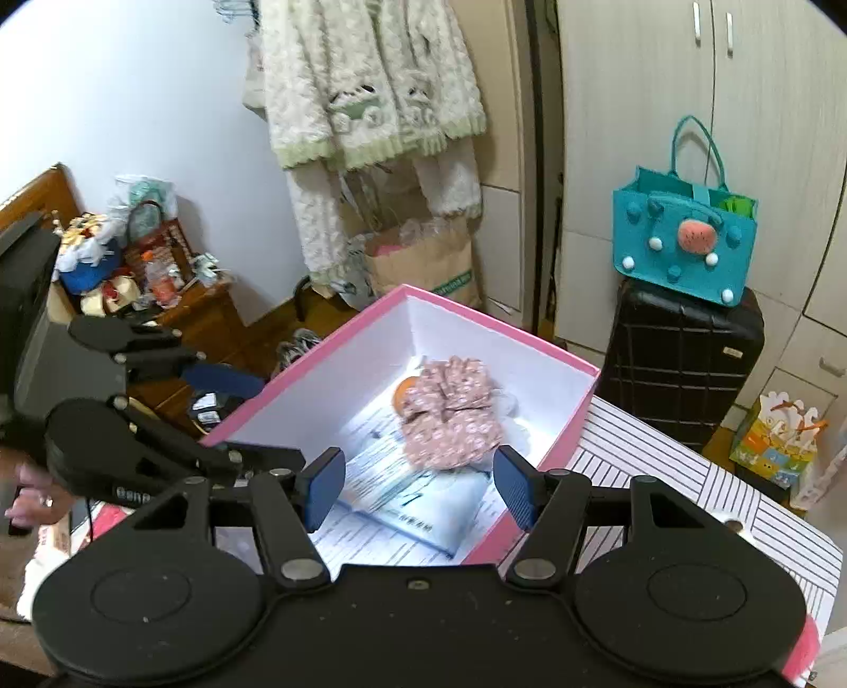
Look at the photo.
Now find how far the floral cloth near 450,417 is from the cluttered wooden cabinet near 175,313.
Roughly 90.2 centimeters in a straight line.
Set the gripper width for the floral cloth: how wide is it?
The floral cloth: about 7.8 centimeters.
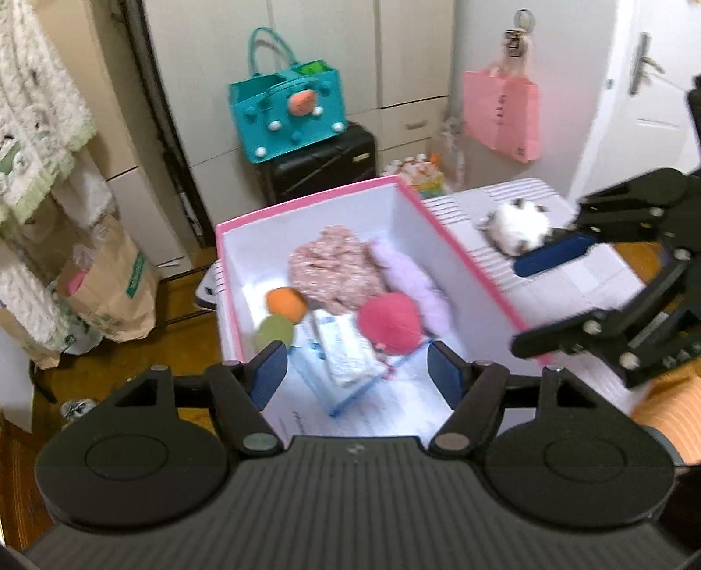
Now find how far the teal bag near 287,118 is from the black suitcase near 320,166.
Roughly 16.5 centimeters in a straight line.
